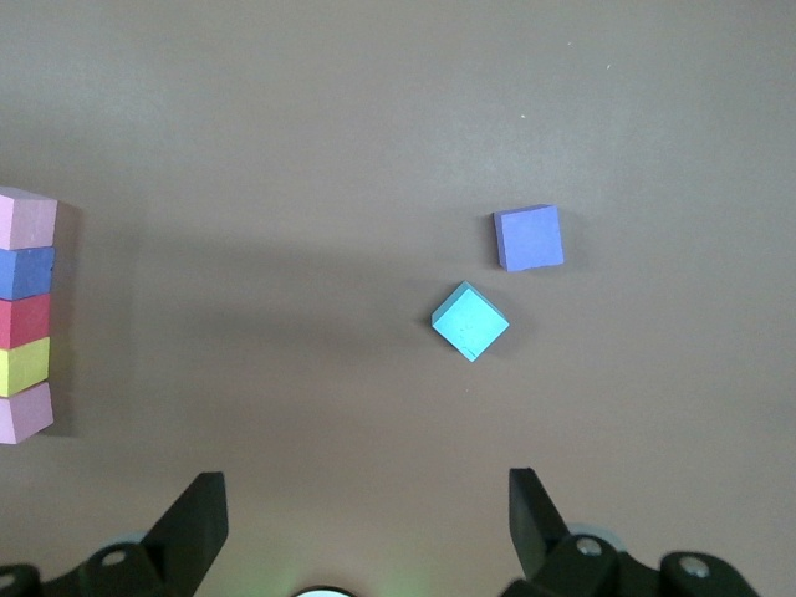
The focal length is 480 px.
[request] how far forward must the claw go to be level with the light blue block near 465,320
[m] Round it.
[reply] 0.36
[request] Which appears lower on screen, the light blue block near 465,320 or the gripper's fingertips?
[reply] the gripper's fingertips
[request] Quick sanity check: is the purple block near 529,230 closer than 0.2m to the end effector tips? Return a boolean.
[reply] false
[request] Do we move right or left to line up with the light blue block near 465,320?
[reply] right
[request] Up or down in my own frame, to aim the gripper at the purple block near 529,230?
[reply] up
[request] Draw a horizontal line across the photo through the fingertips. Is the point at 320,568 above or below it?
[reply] below
